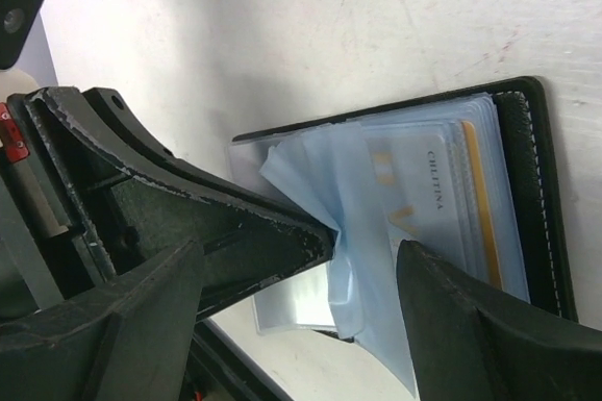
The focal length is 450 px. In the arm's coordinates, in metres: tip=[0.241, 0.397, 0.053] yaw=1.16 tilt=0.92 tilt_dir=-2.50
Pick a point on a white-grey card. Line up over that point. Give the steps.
White-grey card: pixel (427, 197)
Going straight down, the gripper lands at: (360, 216)
Gap right in the picture ≈ 0.028 m
Gap up in the picture ≈ 0.020 m
Picture right, in the arm's axes = (cos(yaw), sin(yaw)) = (cos(1.16), sin(1.16)) = (0.399, 0.917)
Picture up, in the arm's axes = (-sin(yaw), cos(yaw)) = (-0.917, 0.399)
Move = gap right * picture right + gap up * picture up = 0.028 * (0.399, 0.917) + 0.020 * (-0.917, 0.399) = (-0.007, 0.034) m
Goal = tip + move = (0.241, 0.397) + (-0.007, 0.034) = (0.234, 0.431) m
Distance to move = sqrt((-0.007)^2 + 0.034^2) = 0.035 m
Lined up already (within 0.02 m)? 0.035 >= 0.02, so no
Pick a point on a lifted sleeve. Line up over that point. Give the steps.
Lifted sleeve: pixel (359, 254)
Going straight down, the gripper lands at: (360, 216)
Gap right in the picture ≈ 0.002 m
Gap up in the picture ≈ -0.017 m
Picture right, in the arm's axes = (cos(yaw), sin(yaw)) = (cos(1.16), sin(1.16)) = (0.399, 0.917)
Picture up, in the arm's axes = (-sin(yaw), cos(yaw)) = (-0.917, 0.399)
Move = gap right * picture right + gap up * picture up = 0.002 * (0.399, 0.917) + (-0.017) * (-0.917, 0.399) = (0.016, -0.005) m
Goal = tip + move = (0.241, 0.397) + (0.016, -0.005) = (0.257, 0.392) m
Distance to move = sqrt(0.016^2 + (-0.005)^2) = 0.017 m
Lined up already (within 0.02 m)? 0.017 < 0.02, so yes
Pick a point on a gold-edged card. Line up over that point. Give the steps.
Gold-edged card: pixel (479, 202)
Going straight down, the gripper lands at: (360, 216)
Gap right in the picture ≈ 0.045 m
Gap up in the picture ≈ 0.024 m
Picture right, in the arm's axes = (cos(yaw), sin(yaw)) = (cos(1.16), sin(1.16)) = (0.399, 0.917)
Picture up, in the arm's axes = (-sin(yaw), cos(yaw)) = (-0.917, 0.399)
Move = gap right * picture right + gap up * picture up = 0.045 * (0.399, 0.917) + 0.024 * (-0.917, 0.399) = (-0.004, 0.051) m
Goal = tip + move = (0.241, 0.397) + (-0.004, 0.051) = (0.237, 0.448) m
Distance to move = sqrt((-0.004)^2 + 0.051^2) = 0.051 m
Lined up already (within 0.02 m)? 0.051 >= 0.02, so no
